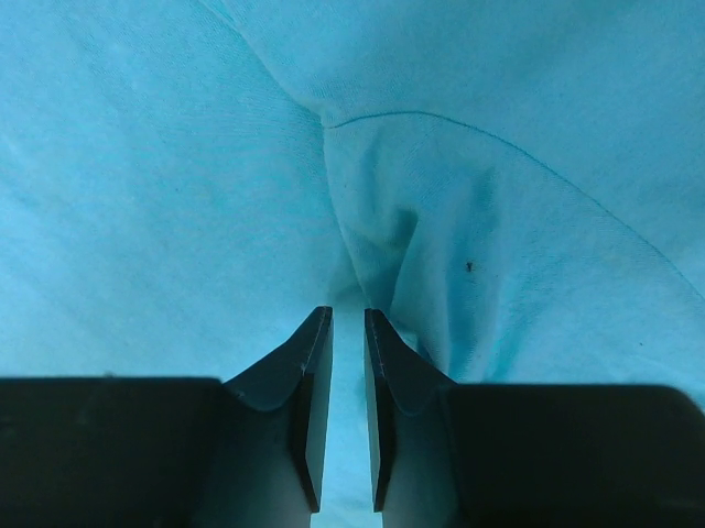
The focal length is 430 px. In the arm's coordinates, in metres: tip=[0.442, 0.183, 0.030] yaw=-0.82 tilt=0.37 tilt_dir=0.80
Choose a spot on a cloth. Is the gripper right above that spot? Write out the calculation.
Cloth: at (478, 169)
Going straight down, the gripper lands at: (346, 301)
Gap right in the picture ~ 0.038 m
Gap up in the picture ~ 0.052 m
Picture right, in the arm's axes = (cos(yaw), sin(yaw)) = (cos(-0.82), sin(-0.82)) = (0.682, -0.731)
Picture up, in the arm's axes = (-sin(yaw), cos(yaw)) = (0.731, 0.682)
Move = gap right * picture right + gap up * picture up = 0.038 * (0.682, -0.731) + 0.052 * (0.731, 0.682) = (0.064, 0.008) m
Goal = tip + move = (0.442, 0.183) + (0.064, 0.008) = (0.506, 0.191) m
Distance to move = sqrt(0.064**2 + 0.008**2) = 0.064 m
Lined up (within 0.02 m)? 0.064 >= 0.02, so no
